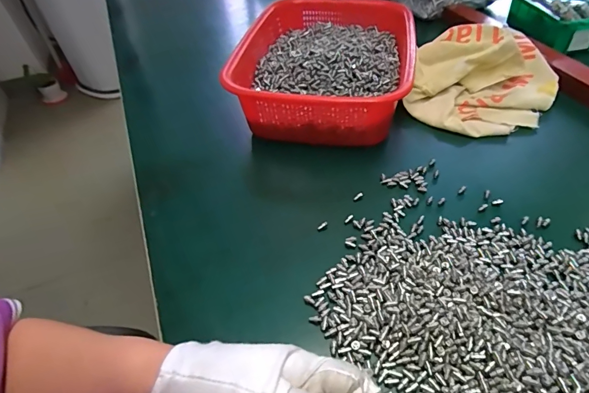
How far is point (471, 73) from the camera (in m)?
0.455
